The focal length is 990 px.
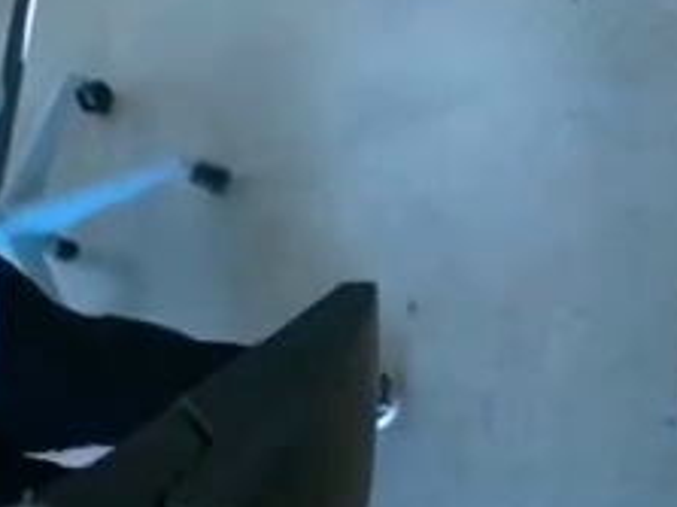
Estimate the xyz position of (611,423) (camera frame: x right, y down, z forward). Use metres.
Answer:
(0.358, 0.220, 1.277)

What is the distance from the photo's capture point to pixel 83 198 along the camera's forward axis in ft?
5.910

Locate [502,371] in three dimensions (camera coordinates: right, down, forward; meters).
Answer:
(0.232, 0.163, 1.381)

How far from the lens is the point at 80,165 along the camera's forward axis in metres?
2.006

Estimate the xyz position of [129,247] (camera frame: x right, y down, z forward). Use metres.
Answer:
(-0.376, -0.016, 1.865)

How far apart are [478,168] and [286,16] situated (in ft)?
1.757

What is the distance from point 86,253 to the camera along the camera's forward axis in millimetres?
1921

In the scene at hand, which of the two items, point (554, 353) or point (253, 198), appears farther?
point (253, 198)

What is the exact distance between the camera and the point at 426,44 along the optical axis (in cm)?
161.1

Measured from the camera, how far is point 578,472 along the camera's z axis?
128.5 cm

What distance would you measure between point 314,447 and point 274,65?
69.07 inches

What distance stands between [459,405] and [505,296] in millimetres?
166

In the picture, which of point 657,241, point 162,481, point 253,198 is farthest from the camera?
point 253,198

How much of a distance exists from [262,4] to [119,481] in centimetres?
185.3

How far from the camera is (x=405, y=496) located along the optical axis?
4.636 ft

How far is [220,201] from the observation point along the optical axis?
1769 millimetres

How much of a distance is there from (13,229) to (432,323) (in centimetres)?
77.8

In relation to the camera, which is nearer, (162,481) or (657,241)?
(162,481)

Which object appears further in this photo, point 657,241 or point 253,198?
point 253,198

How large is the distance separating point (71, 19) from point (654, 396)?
1509 millimetres

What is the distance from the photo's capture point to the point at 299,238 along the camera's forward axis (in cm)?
164.7

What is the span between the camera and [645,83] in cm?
136.8

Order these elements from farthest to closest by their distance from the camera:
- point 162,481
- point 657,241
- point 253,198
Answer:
point 253,198
point 657,241
point 162,481
